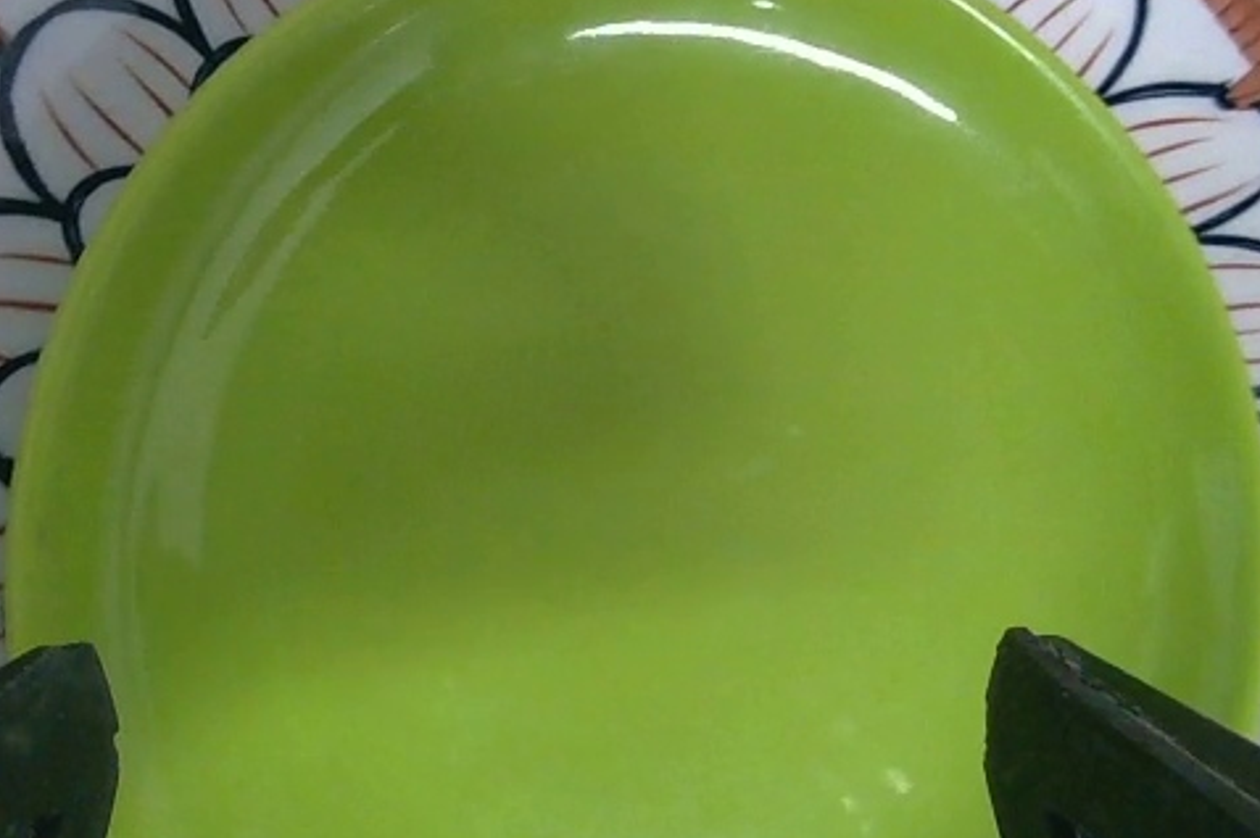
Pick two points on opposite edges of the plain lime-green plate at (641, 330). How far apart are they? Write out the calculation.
Real size ~ 14.8 cm
Edge pixels: (30, 424), (1256, 424)
Apparent size = 1256 - 30 = 1226 px
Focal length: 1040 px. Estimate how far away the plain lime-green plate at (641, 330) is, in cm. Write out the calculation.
Depth = focal length * real size / apparent size = 1040 * 14.8 / 1226 = 12.6 cm
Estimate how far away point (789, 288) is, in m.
0.134
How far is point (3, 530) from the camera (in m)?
0.107
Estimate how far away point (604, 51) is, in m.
0.125
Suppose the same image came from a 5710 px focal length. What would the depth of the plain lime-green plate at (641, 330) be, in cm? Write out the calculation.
Depth = focal length * real size / apparent size = 5710 * 14.8 / 1226 = 68.9 cm
